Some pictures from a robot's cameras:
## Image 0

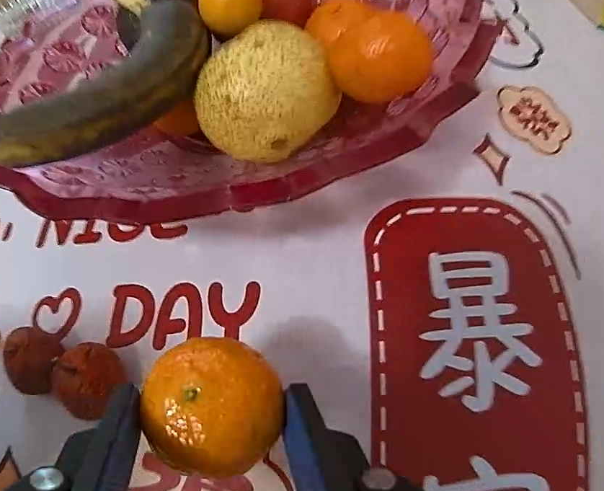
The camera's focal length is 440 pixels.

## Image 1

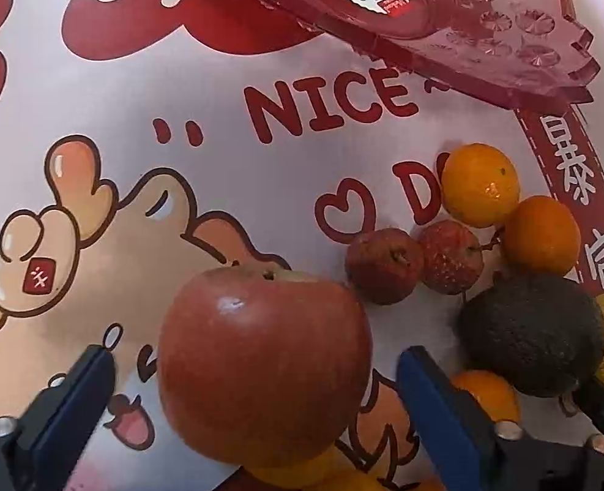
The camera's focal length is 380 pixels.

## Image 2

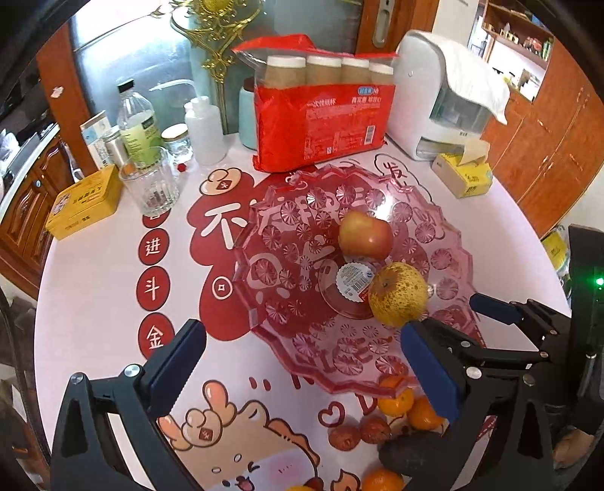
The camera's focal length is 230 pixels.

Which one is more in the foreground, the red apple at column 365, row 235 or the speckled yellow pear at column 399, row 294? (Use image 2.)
The speckled yellow pear
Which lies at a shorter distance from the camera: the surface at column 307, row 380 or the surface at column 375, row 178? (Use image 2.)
The surface at column 307, row 380
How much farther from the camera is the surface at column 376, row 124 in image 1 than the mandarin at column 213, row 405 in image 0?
8.3 cm
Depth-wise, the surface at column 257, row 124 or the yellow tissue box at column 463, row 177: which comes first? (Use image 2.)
The surface at column 257, row 124
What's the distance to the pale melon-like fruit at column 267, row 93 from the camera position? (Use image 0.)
17.2 cm
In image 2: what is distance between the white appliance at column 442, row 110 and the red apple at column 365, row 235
34.0 cm
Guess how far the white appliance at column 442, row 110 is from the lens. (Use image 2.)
32.4 cm
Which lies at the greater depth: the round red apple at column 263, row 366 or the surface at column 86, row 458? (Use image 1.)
The surface at column 86, row 458
